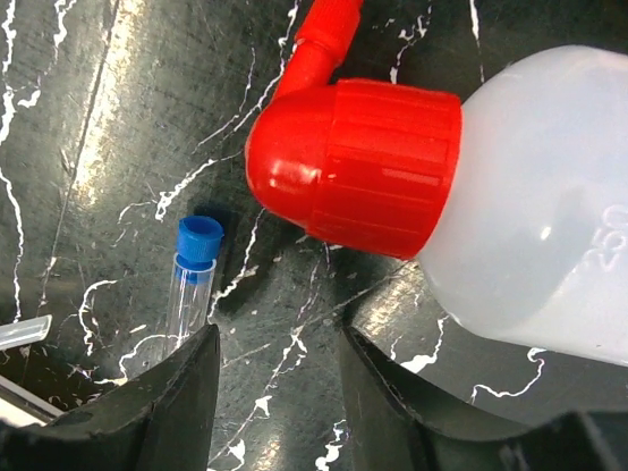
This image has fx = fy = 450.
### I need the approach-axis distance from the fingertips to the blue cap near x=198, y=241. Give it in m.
0.008 meters forward.

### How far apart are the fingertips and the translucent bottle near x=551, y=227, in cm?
Estimated at 9.3 centimeters.

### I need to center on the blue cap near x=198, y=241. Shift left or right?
The blue cap near x=198, y=241? left.

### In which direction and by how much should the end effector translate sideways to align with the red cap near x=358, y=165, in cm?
I'd say 1.5 centimeters right.

